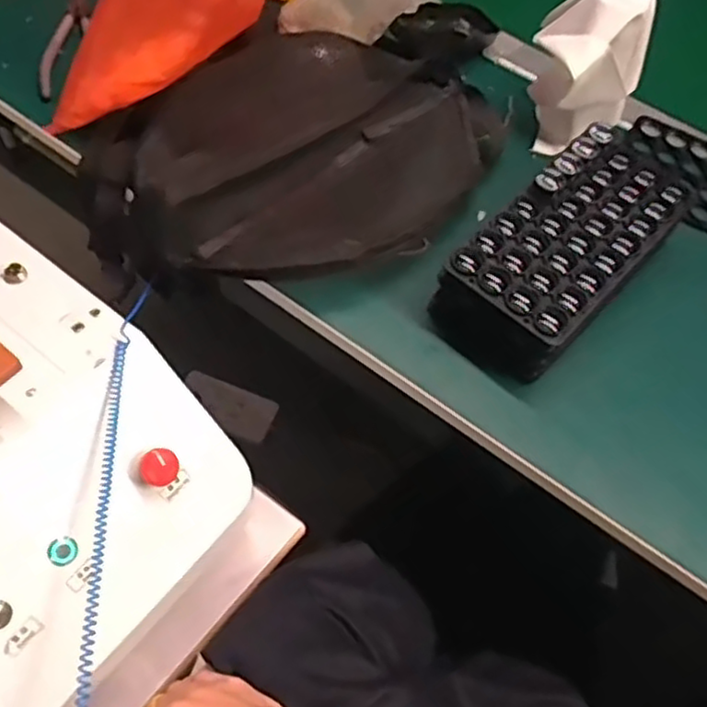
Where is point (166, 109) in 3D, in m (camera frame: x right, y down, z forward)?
(-0.154, -0.196, 0.577)

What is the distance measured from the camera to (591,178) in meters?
0.550

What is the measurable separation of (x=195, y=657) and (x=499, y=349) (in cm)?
35.0

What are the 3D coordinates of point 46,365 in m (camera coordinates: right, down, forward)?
(-0.230, 0.010, 0.509)

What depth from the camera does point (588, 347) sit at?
0.518 metres

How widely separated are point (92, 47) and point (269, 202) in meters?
0.184

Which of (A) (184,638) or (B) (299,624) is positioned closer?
(B) (299,624)

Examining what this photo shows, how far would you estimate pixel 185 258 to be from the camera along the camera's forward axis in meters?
0.544

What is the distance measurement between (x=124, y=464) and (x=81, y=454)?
0.107 feet

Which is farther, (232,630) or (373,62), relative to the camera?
(373,62)

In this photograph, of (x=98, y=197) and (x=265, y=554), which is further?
(x=265, y=554)

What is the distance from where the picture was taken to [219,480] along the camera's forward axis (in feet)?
1.850

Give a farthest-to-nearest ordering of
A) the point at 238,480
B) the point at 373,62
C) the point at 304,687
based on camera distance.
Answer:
the point at 373,62 > the point at 238,480 > the point at 304,687

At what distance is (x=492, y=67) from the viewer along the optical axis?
69.0 cm

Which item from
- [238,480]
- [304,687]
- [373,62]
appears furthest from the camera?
[373,62]

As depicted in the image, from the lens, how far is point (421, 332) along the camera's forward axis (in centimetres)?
53.4

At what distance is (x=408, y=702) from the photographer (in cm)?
52.0

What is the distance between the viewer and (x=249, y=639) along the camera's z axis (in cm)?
52.5

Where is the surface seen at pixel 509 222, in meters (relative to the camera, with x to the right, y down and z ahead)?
(0.111, -0.092, 0.518)

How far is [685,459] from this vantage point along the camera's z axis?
514 mm

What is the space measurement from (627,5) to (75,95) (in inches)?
17.24

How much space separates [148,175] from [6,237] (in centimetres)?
13.5

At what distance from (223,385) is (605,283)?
886 millimetres
